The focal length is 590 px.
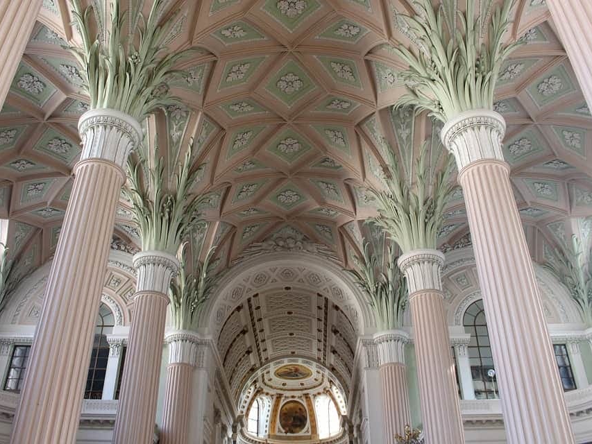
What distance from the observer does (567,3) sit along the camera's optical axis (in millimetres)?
5983

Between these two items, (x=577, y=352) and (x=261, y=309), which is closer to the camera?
(x=577, y=352)

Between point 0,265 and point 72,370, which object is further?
point 0,265

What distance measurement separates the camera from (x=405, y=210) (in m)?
15.2

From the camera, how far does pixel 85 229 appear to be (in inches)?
350

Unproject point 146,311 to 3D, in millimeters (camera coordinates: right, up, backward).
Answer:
(-3439, -2062, -13427)

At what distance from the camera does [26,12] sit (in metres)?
5.72

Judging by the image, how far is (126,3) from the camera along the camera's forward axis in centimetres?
1117

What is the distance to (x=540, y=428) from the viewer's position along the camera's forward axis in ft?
23.9

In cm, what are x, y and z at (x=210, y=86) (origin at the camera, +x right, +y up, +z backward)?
(-231, 367, -1587)

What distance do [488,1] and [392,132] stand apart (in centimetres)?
558

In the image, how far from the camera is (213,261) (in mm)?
21442

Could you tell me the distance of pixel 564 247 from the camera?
20.2 metres

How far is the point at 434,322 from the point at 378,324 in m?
6.25

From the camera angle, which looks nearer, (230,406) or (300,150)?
(300,150)

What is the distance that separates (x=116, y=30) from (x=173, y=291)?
1042cm

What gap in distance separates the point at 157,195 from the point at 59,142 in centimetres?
433

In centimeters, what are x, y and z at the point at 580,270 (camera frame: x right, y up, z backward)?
(949, -161, -1974)

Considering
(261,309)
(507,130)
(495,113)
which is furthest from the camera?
(261,309)

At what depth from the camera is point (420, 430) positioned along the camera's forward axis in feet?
58.8

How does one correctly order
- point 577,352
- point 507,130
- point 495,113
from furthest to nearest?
point 577,352 > point 507,130 > point 495,113

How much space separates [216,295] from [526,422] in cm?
1600

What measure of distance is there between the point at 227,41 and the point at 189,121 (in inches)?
101
